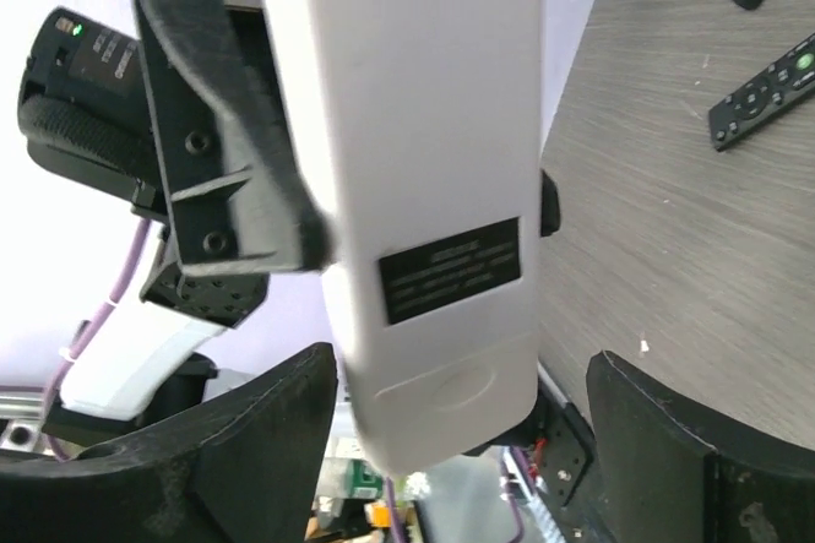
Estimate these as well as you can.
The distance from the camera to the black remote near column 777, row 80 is 358 mm.
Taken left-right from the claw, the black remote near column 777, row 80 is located 210 mm right.
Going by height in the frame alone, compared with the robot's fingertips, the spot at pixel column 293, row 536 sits lower.
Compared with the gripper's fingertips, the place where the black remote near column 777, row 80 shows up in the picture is higher.
